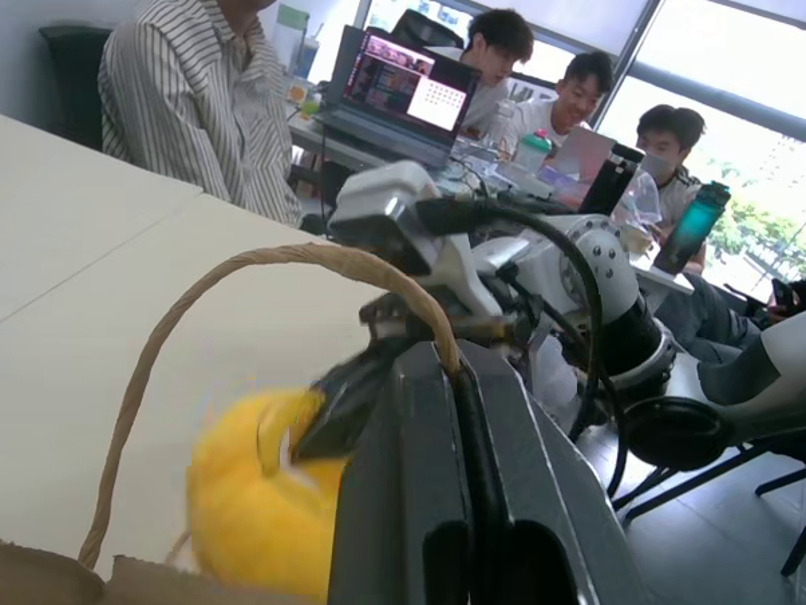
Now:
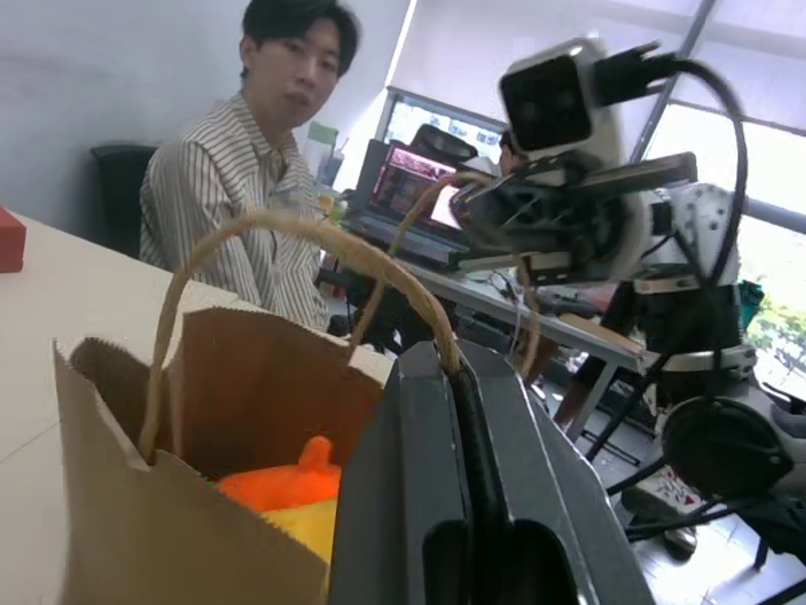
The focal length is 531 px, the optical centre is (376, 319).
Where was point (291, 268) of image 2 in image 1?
[261, 165]
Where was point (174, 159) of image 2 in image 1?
[131, 44]
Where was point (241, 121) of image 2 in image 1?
[201, 0]
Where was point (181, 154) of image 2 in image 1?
[137, 38]
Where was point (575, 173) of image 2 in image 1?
moved
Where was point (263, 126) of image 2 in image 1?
[225, 8]
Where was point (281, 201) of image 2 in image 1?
[247, 92]
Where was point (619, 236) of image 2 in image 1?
moved
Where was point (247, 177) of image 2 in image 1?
[209, 65]
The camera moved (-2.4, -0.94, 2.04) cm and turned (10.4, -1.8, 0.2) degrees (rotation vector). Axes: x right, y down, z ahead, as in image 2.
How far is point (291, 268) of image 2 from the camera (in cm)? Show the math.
Match in image 1: (261, 165)
Lens distortion: small
Corrected for the turn = (261, 165) rotated by (-10.4, 1.8, -0.2) degrees = (282, 266)
Shift in x = 282 − 291 = -9 px, too small to triangulate
Depth by eye ≈ 121.6 cm
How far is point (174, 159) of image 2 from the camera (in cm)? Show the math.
Match in image 1: (131, 44)
Lens distortion: small
Corrected for the turn = (131, 44) rotated by (-10.4, 1.8, -0.2) degrees = (167, 160)
Shift in x = 167 − 174 = -7 px, too small to triangulate
Depth by eye ≈ 102.2 cm
